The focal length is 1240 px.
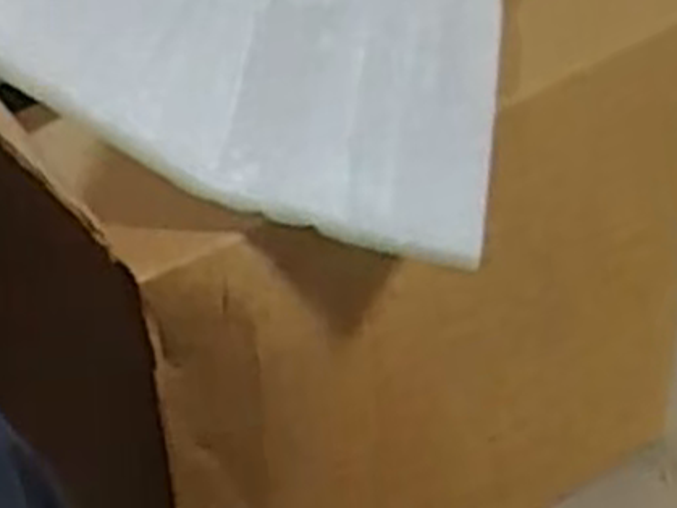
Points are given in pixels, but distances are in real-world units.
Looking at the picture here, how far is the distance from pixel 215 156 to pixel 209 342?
94mm

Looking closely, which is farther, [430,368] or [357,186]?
[430,368]

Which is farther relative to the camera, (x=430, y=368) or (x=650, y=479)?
(x=650, y=479)

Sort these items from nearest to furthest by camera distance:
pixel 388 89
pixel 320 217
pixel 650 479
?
pixel 320 217
pixel 388 89
pixel 650 479

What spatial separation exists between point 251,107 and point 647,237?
24.8cm

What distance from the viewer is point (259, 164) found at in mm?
566

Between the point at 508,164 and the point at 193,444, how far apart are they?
215mm

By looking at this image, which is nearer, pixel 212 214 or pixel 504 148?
pixel 212 214

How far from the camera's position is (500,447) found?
745 mm

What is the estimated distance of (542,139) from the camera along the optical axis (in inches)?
24.58

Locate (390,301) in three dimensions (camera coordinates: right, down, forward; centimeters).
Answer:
(2.5, 2.3, 61.5)

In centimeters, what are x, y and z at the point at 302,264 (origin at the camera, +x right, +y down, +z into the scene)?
(-1.7, 0.5, 57.2)

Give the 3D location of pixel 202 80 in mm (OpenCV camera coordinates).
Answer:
(-66, -85, 602)

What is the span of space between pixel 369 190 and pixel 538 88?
0.379 feet

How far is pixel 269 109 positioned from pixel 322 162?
5.0 centimetres

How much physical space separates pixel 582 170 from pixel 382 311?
0.425 feet

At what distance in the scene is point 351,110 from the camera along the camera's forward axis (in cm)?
60.0

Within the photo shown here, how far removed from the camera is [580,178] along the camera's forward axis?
0.651m

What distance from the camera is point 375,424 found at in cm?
67.0

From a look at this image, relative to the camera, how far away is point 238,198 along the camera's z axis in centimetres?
54.7

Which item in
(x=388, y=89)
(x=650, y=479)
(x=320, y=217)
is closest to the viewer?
(x=320, y=217)

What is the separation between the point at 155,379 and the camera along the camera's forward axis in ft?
2.003

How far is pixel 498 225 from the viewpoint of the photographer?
2.086 ft
